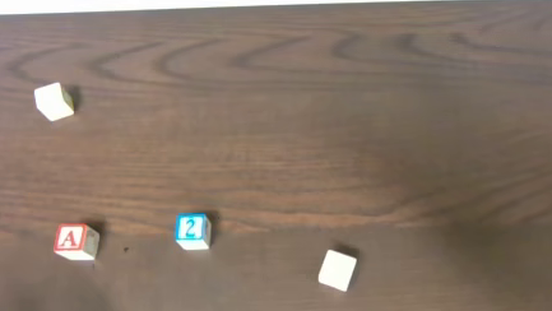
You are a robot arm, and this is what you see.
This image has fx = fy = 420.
> To close the gap between the blue-bordered block near (193,230) and the red-faced cube near (77,236) by moving only the red-faced cube near (77,236), which way should the arm slide it in the image, left or right?
right
> Going to the blue-bordered block near (193,230) after the red-faced cube near (77,236), would the gripper head left or right?
right
